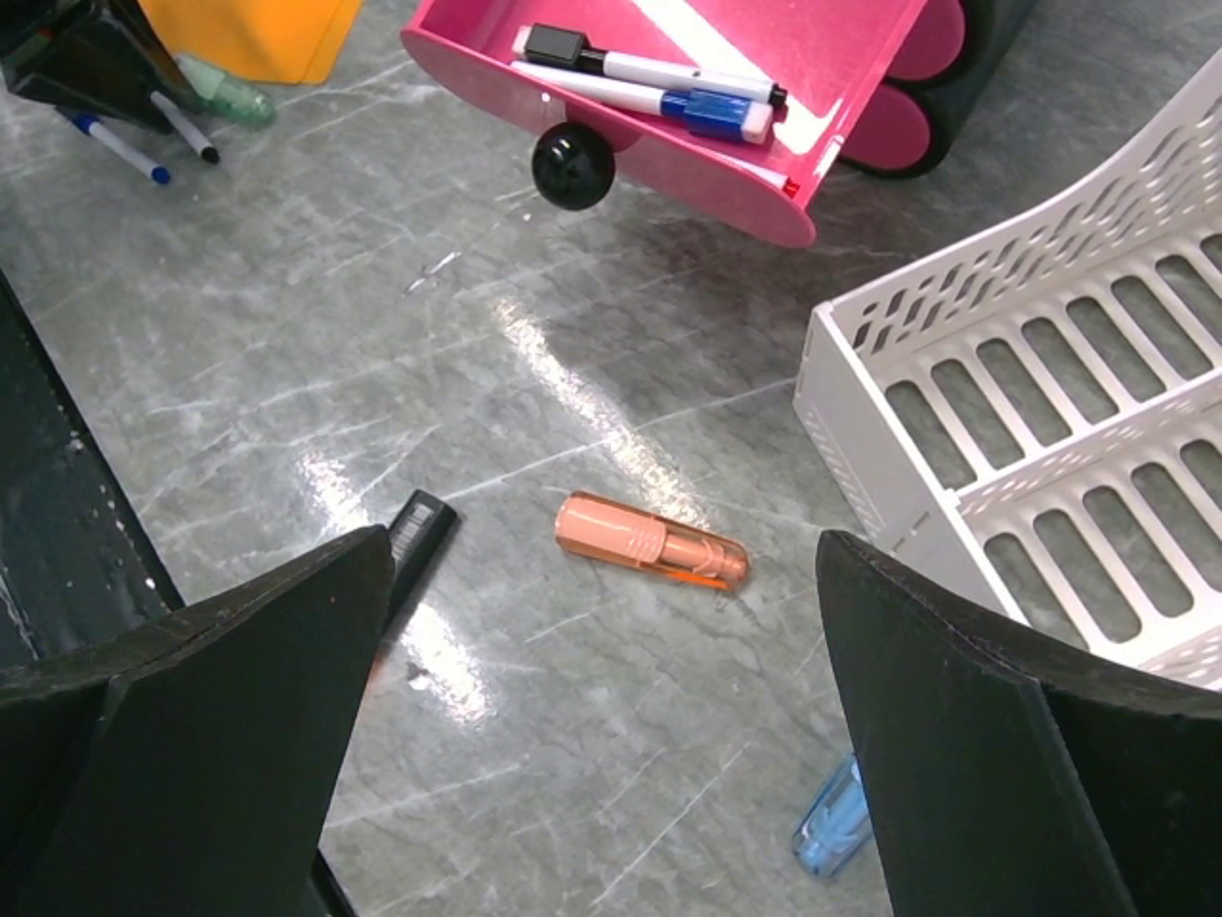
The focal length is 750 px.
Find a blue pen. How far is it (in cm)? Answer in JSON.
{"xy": [107, 138], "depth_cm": 46.2}
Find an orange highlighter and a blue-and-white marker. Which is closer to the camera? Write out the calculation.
Orange highlighter: at (604, 530), depth: about 32.9 cm
Blue-and-white marker: at (718, 115), depth: about 26.7 cm
Depths: 26.7 < 32.9
Answer: blue-and-white marker
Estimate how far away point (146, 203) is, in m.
0.450
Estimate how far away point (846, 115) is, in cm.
23.5
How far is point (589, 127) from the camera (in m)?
0.265
